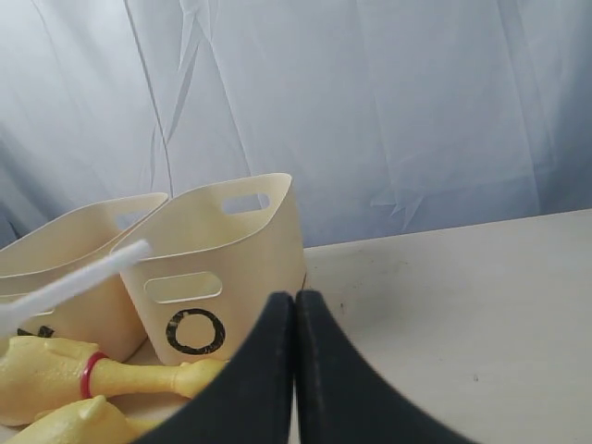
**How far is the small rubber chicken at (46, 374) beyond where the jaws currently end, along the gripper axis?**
0.261 metres.

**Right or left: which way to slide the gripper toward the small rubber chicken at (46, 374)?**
Left.

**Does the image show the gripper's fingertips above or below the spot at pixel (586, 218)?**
Below.

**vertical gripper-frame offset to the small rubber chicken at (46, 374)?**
0.239 metres down.

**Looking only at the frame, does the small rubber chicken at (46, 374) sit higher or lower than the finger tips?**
Lower.

